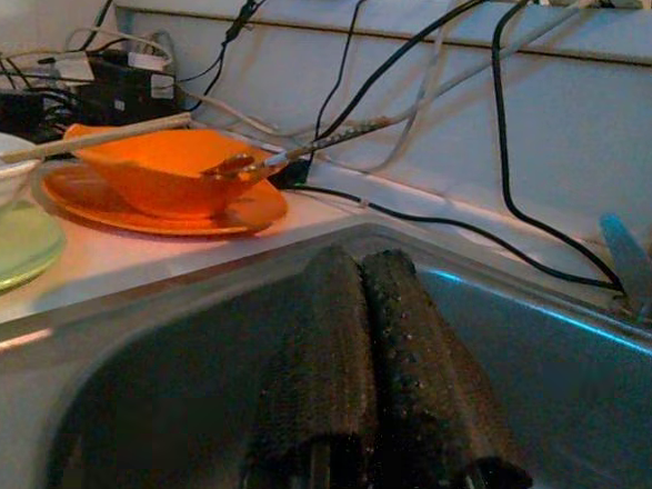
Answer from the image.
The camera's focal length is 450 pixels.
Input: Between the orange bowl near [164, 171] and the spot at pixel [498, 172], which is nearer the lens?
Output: It's the orange bowl near [164, 171].
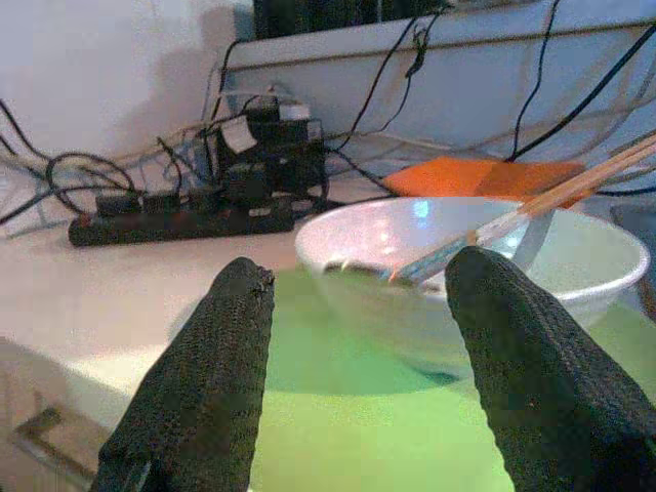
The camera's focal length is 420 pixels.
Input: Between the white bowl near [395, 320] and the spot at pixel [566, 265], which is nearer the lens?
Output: It's the white bowl near [395, 320].
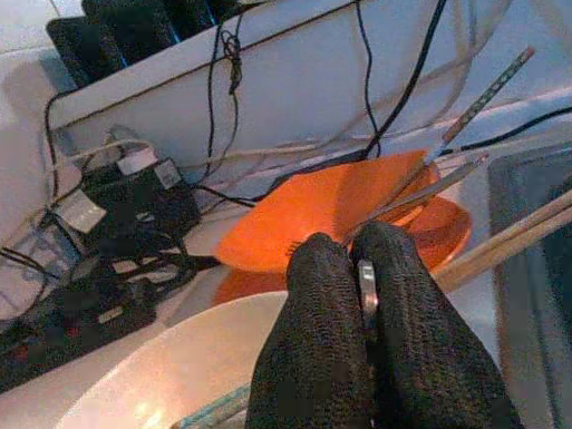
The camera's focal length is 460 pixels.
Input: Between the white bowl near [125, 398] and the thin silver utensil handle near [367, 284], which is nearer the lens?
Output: It's the thin silver utensil handle.
